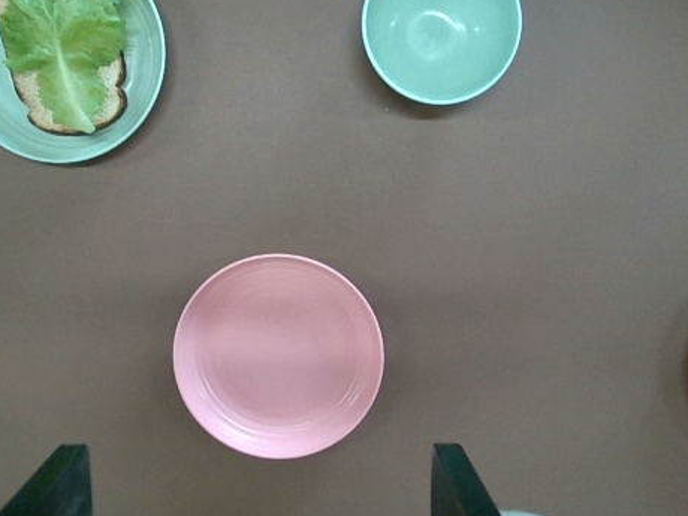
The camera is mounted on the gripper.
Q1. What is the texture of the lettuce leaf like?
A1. Ruffled and crinkly, with a pale central rib

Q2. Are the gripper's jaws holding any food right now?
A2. No, there is nothing between the jaws.

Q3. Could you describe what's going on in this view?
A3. A camera looks down on a plain brownish-grey surface with an empty pink plate near the middle. A mint-green plate with lettuce on a slice of bread sits at the top left, and an empty mint-green bowl is at the top. Two dark gripper jaws poke in from the bottom edge.

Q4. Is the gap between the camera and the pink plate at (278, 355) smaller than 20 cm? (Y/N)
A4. N

